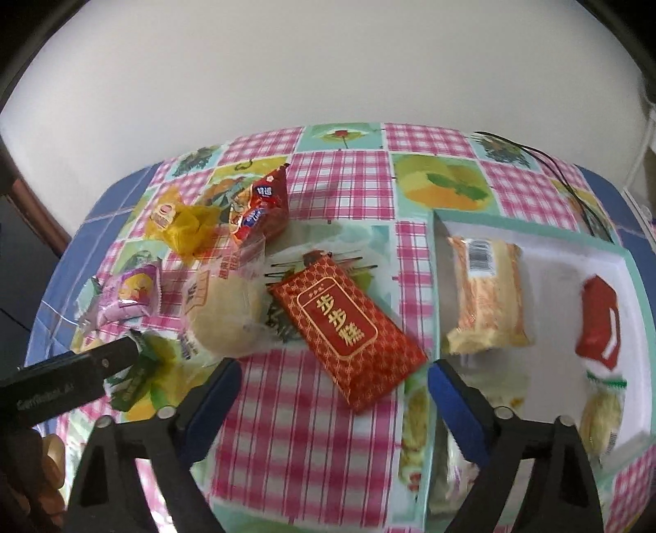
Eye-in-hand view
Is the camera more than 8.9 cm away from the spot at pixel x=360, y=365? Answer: yes
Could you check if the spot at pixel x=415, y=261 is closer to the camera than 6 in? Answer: no
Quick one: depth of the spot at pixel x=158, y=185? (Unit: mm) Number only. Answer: 341
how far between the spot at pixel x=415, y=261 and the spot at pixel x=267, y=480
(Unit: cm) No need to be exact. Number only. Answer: 20
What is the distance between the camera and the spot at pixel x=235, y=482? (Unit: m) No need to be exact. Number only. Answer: 0.13
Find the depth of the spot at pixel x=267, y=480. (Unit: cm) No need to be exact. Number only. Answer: 13
